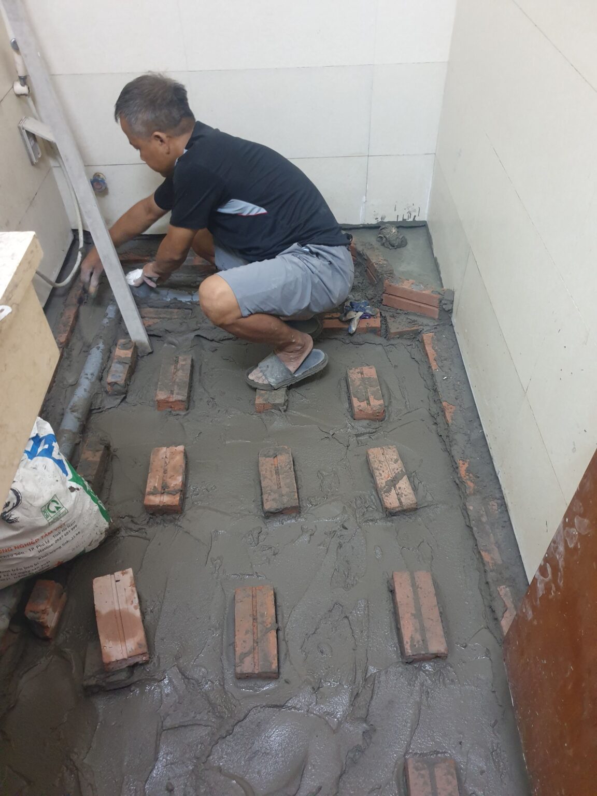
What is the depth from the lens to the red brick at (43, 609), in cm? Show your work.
Opposite edges: (54, 580), (36, 634)
Physical size across the view ~ 14.0 cm
Size in pixels = sqrt((54 - 36)**2 + (634 - 580)**2) = 57 px
Focal length ~ 600 px
Depth = focal length * physical size / size in pixels = 600 * 14.0 / 57 = 147.4 cm
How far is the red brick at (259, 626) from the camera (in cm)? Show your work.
Opposite edges: (255, 586), (256, 678)
Physical size across the view ~ 22.3 cm
Size in pixels = sqrt((256 - 255)**2 + (678 - 586)**2) = 92 px
Depth = focal length * physical size / size in pixels = 600 * 22.3 / 92 = 145.4 cm
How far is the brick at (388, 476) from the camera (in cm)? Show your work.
Opposite edges: (381, 446), (402, 512)
Physical size across the view ~ 20.1 cm
Size in pixels = sqrt((402 - 381)**2 + (512 - 446)**2) = 69 px
Depth = focal length * physical size / size in pixels = 600 * 20.1 / 69 = 174.8 cm
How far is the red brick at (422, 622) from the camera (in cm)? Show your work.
Opposite edges: (412, 572), (426, 660)
Physical size across the view ~ 20.7 cm
Size in pixels = sqrt((426 - 412)**2 + (660 - 572)**2) = 89 px
Depth = focal length * physical size / size in pixels = 600 * 20.7 / 89 = 139.6 cm
